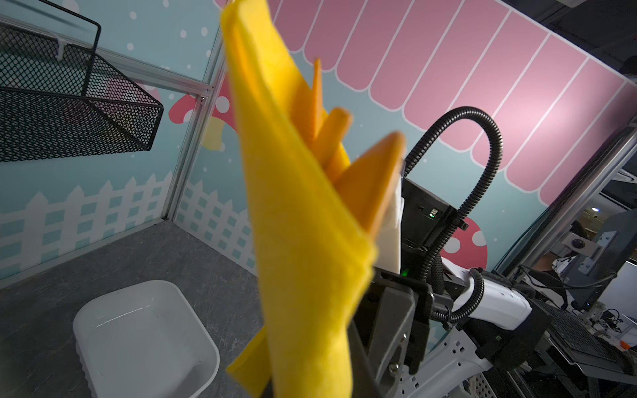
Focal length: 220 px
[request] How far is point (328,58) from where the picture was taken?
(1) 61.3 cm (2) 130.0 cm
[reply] (1) 61.3 cm
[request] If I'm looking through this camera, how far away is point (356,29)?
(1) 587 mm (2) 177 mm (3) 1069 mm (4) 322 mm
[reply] (1) 587 mm
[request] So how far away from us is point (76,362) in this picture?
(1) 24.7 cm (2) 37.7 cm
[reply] (2) 37.7 cm
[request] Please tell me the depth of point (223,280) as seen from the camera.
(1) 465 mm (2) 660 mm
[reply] (2) 660 mm
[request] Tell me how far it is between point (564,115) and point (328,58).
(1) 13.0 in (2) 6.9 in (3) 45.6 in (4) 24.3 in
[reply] (4) 24.3 in
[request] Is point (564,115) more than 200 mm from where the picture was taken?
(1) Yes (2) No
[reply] (1) Yes
